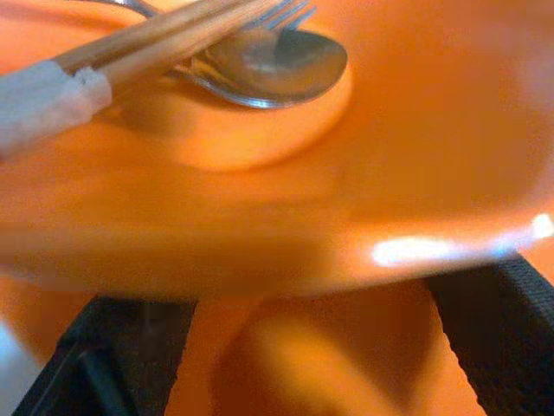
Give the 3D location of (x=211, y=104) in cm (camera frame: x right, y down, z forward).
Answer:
(-2.1, -3.2, 10.8)

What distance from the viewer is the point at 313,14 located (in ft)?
0.405

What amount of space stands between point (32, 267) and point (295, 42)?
0.334ft

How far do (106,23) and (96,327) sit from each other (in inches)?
3.57

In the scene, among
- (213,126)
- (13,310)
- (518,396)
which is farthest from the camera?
(213,126)

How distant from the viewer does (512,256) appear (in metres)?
0.069

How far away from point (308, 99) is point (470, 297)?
0.075m

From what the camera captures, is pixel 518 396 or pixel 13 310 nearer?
pixel 518 396

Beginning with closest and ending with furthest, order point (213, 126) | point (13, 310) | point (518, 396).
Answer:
point (518, 396) < point (13, 310) < point (213, 126)

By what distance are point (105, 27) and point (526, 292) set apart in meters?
0.126

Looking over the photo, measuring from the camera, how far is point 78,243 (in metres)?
0.073

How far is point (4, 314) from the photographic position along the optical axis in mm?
82

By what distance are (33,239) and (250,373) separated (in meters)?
0.057

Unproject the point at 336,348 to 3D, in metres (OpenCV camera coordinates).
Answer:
(0.014, 0.036, 0.089)

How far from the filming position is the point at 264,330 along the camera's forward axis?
0.293ft

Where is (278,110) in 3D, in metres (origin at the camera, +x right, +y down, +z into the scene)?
(0.000, -0.031, 0.112)

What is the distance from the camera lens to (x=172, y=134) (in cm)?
10.1

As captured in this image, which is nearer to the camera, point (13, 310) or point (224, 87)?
point (13, 310)

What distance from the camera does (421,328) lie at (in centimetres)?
8.8

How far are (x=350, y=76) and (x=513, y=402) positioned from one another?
102mm

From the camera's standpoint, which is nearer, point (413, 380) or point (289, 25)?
point (413, 380)

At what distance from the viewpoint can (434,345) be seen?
8.7 cm

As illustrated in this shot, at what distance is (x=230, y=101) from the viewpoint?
0.360ft
